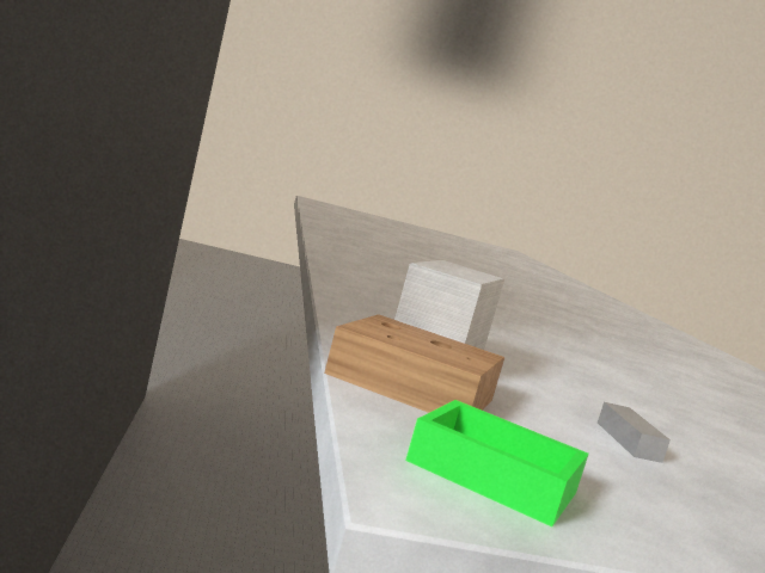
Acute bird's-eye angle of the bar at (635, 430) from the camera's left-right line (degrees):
83
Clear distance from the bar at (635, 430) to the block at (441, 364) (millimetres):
85
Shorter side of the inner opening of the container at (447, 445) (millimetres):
45
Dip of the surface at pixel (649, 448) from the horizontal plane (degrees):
90
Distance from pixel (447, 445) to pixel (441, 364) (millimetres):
98
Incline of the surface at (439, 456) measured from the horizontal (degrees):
90
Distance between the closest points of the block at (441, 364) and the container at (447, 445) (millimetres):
32
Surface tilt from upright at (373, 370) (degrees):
0
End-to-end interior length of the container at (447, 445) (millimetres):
69
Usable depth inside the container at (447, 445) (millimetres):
18
